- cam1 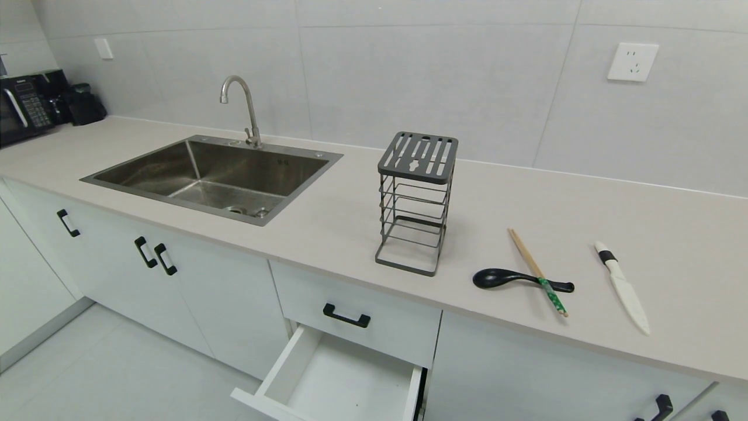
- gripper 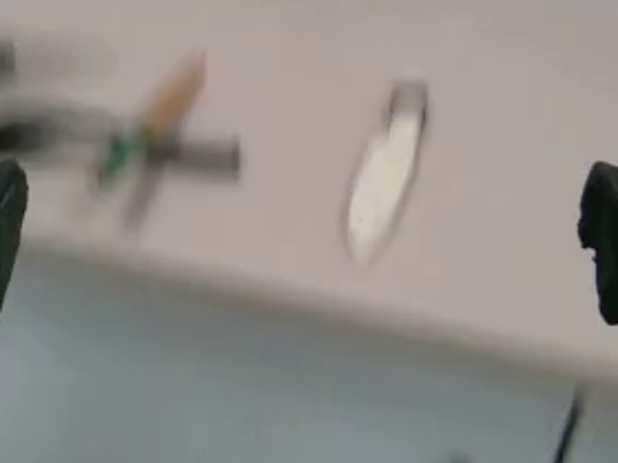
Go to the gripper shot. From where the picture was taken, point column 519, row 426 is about 0.362 m away.
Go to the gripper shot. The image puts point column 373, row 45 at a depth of 0.625 m.
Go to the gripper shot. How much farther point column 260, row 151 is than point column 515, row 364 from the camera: 0.128 m.
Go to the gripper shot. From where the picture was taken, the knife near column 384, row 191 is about 0.398 m away.
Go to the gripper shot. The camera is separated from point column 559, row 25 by 0.688 m.
